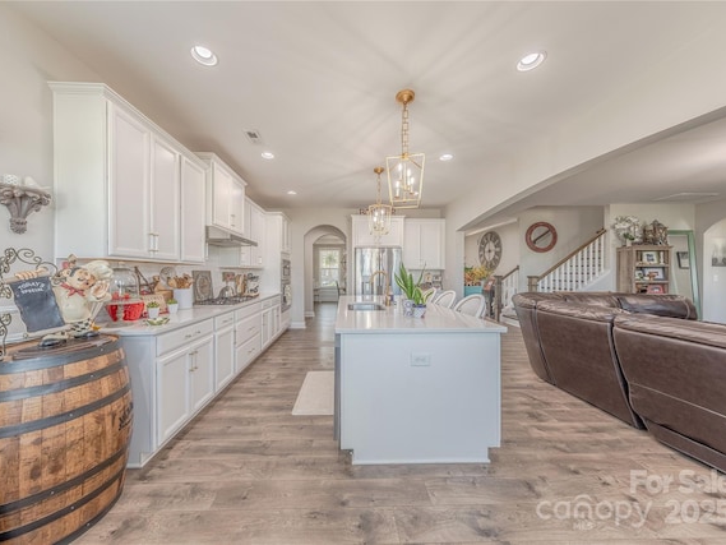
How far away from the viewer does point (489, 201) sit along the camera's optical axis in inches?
174

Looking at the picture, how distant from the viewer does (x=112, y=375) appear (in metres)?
1.36

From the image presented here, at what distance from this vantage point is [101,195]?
1.79m

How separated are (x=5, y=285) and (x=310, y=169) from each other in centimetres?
325

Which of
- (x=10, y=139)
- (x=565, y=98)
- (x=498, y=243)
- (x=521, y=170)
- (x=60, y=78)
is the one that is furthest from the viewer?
(x=498, y=243)

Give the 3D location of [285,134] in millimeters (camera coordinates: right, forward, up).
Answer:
(-822, 2988, 1439)

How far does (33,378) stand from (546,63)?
3322 millimetres

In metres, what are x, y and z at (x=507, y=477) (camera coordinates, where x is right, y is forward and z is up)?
(0.86, 1.76, -1.23)

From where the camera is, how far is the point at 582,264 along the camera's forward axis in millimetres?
6116

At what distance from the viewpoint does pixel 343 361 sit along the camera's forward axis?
1.84m

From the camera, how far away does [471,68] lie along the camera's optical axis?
2054 mm

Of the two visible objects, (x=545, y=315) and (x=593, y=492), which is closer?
(x=593, y=492)

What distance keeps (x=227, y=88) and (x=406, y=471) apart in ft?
9.93

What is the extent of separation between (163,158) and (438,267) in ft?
16.4

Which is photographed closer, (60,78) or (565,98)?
(60,78)

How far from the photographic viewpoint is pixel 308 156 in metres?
3.55

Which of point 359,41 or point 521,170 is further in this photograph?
point 521,170

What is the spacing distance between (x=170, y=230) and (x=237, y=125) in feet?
4.03

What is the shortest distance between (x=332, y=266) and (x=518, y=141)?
8.59m

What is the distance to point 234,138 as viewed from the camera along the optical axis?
308 cm

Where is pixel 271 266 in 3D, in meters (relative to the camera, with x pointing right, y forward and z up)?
(-1.71, 5.26, 0.12)

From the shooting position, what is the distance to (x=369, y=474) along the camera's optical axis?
1.77 metres

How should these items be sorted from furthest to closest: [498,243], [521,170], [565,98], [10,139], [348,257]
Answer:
[498,243] > [348,257] > [521,170] > [565,98] > [10,139]
